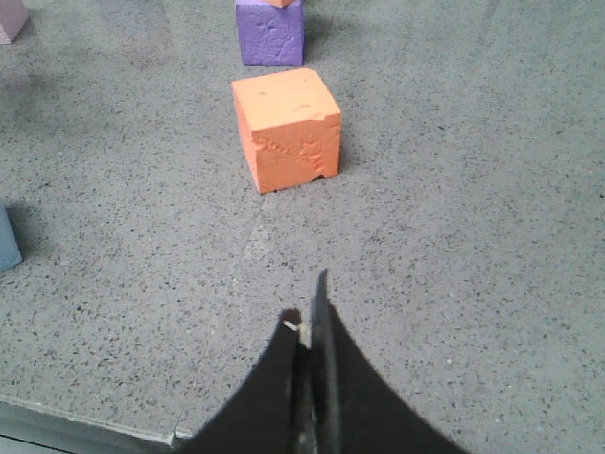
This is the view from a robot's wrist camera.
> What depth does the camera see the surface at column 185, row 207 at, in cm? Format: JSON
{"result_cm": 34.1}
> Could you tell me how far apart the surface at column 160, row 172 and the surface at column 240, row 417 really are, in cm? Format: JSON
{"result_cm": 31.8}
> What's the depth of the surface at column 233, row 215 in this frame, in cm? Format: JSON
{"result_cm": 33.6}
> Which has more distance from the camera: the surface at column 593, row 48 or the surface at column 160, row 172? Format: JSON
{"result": "surface at column 593, row 48"}
